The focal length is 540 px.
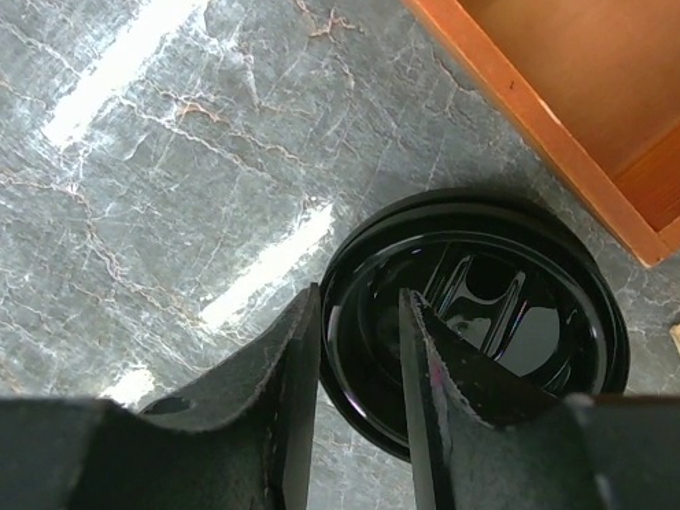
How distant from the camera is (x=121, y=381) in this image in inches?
8.56

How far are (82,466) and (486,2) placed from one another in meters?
0.154

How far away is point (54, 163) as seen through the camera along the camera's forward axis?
186mm

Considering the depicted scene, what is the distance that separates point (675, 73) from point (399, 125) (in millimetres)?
82

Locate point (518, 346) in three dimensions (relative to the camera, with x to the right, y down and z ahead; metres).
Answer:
(0.051, 0.026, 0.152)

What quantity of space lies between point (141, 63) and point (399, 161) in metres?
0.088

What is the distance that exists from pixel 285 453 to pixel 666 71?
147mm

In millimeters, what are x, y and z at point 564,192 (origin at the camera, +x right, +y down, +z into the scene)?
(72, -20, 168)

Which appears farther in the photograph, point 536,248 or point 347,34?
point 347,34

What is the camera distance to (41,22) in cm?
16.9

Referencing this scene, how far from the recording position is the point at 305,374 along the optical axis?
0.109 meters

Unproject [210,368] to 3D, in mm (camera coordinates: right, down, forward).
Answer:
(-49, 43, 210)

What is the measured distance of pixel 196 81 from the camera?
17.0cm

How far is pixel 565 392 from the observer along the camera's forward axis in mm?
152

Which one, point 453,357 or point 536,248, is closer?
point 453,357

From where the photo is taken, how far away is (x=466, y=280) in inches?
5.79

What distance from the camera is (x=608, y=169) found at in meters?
0.159

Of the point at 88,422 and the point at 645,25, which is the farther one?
the point at 645,25

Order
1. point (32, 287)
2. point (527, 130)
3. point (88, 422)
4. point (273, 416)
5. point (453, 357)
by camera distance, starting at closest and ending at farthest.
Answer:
point (88, 422) < point (273, 416) < point (453, 357) < point (527, 130) < point (32, 287)

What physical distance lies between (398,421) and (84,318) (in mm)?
125

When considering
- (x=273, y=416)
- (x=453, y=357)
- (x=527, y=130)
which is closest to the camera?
(x=273, y=416)

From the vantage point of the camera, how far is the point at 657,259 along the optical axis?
124 mm

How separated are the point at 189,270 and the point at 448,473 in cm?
14.8
